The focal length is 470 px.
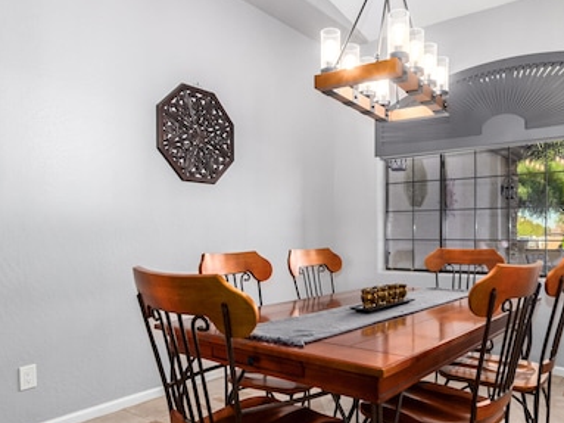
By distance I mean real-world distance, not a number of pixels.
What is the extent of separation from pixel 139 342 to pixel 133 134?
134cm

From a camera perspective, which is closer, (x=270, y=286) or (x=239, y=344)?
(x=239, y=344)

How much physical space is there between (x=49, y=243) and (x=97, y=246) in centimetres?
28

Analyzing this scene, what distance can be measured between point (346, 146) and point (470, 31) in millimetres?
1497

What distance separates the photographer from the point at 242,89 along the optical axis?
386cm

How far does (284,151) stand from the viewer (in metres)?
4.20

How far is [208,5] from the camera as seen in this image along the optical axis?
362cm

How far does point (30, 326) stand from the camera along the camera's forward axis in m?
2.62

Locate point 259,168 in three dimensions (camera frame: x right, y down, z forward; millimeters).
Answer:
(-169, -350, 3962)

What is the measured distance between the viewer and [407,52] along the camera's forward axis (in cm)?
207

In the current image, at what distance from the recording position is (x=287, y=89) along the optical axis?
428 cm

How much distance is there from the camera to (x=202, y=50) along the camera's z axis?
357cm

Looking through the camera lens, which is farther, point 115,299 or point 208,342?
point 115,299

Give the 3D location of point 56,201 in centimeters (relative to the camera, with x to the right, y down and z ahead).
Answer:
(-124, -5, 274)

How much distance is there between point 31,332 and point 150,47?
1900 mm

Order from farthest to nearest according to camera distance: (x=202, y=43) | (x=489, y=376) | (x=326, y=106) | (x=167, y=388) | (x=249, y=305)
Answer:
1. (x=326, y=106)
2. (x=202, y=43)
3. (x=489, y=376)
4. (x=167, y=388)
5. (x=249, y=305)

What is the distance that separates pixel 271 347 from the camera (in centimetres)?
145

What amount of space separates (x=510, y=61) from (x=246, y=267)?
2.82 meters

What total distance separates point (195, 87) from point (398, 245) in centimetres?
234

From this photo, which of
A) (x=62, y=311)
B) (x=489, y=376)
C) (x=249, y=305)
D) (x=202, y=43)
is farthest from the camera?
(x=202, y=43)

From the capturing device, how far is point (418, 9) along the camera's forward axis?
13.2ft

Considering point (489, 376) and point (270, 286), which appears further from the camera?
point (270, 286)

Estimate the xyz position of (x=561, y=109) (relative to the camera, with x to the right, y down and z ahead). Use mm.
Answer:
(2155, -780, 3441)
